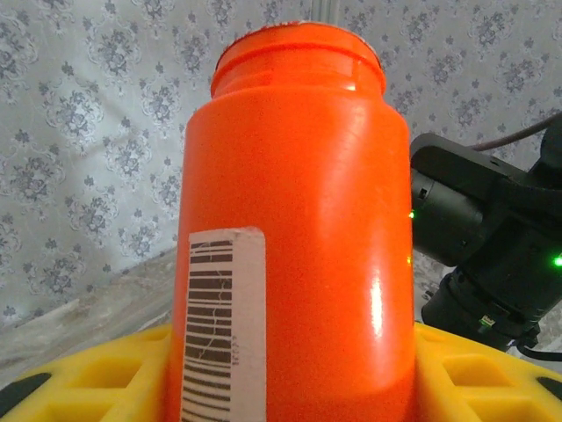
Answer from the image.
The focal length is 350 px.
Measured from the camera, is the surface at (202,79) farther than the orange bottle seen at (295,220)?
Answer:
Yep
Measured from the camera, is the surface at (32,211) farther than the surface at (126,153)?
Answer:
Nope
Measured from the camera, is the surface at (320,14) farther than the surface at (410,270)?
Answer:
Yep
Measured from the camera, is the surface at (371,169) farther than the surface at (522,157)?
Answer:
Nope
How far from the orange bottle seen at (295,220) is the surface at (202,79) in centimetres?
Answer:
52.8
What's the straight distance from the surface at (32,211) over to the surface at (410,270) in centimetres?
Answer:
44.5
